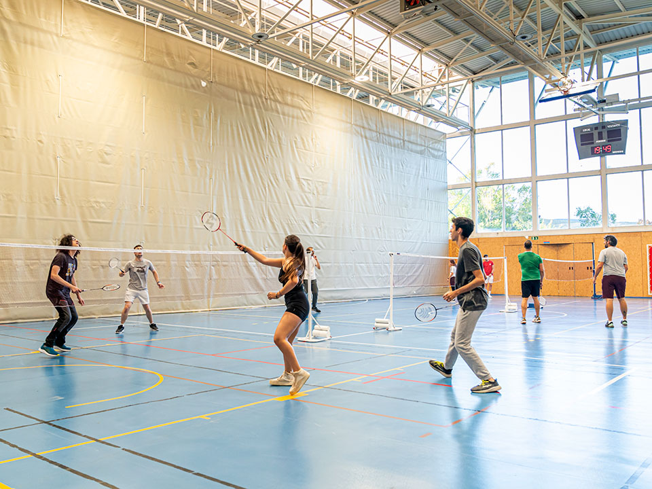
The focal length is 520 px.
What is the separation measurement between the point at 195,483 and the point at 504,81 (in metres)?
30.9

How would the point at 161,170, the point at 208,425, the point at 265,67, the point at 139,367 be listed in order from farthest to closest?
the point at 265,67 > the point at 161,170 > the point at 139,367 > the point at 208,425

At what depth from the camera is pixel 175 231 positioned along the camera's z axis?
1717 centimetres

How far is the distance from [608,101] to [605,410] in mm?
23342

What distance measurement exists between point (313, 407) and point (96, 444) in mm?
2127

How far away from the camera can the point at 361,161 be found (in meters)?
25.0

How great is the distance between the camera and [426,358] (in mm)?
8479

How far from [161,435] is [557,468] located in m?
3.16

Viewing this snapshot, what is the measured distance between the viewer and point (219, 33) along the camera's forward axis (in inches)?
657

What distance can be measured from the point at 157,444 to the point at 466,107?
30.0 meters

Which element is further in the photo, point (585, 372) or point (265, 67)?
point (265, 67)

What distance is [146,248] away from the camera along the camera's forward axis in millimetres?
16565

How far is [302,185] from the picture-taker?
2183 cm

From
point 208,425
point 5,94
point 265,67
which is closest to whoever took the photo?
point 208,425

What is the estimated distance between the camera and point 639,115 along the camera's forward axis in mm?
25617

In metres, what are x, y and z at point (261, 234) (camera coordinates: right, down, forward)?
(-2.47, -0.38, 19.99)

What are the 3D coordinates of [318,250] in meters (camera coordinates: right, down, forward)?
(-0.34, 0.27, 22.28)

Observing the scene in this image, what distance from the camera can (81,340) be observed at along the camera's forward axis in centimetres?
1037

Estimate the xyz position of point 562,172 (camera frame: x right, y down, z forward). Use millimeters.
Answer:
(12476, -3783, 27571)

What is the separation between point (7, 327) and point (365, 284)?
15.4 m

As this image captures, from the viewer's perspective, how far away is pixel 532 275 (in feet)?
44.8

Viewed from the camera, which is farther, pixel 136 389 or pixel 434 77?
pixel 434 77
